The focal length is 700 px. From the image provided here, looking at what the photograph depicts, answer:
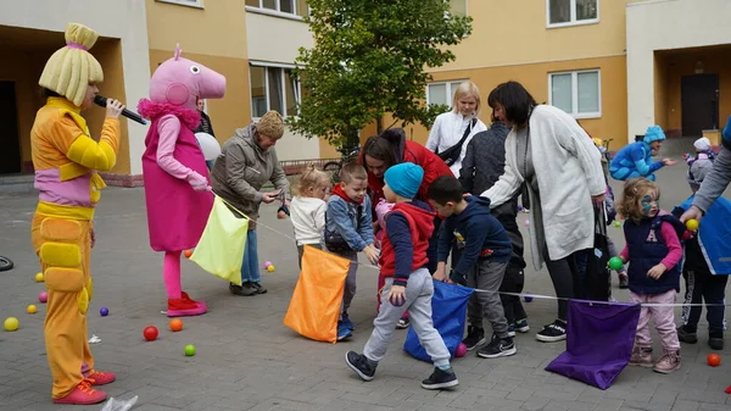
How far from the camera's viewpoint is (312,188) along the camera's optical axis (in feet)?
19.4

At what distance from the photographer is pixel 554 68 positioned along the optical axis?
2511 centimetres

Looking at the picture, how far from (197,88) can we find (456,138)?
8.04 ft

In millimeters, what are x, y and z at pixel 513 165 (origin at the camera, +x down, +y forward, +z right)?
(-310, 5383, 1142)

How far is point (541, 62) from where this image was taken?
2525 cm

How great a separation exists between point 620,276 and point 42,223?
530 cm

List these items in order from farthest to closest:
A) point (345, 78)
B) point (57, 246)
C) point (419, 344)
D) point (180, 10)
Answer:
point (180, 10) → point (345, 78) → point (419, 344) → point (57, 246)

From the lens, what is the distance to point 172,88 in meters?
6.25

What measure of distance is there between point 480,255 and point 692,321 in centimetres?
161

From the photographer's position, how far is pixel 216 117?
20.2m

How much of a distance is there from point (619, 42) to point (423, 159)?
20765 mm

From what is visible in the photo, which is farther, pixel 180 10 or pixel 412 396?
pixel 180 10

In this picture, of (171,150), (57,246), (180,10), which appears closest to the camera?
(57,246)

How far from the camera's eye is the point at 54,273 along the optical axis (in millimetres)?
4168

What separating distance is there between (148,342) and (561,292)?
3239 mm

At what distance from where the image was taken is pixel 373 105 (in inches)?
606

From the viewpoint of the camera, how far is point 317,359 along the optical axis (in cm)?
502

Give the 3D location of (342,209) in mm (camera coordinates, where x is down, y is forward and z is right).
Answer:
(28, 5309, -172)

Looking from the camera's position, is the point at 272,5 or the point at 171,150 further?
the point at 272,5

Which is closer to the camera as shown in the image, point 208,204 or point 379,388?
point 379,388

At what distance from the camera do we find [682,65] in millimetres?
25703

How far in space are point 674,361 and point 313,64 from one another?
12.2 meters

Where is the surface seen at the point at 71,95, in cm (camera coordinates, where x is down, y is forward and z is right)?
(-66, 423, -178)
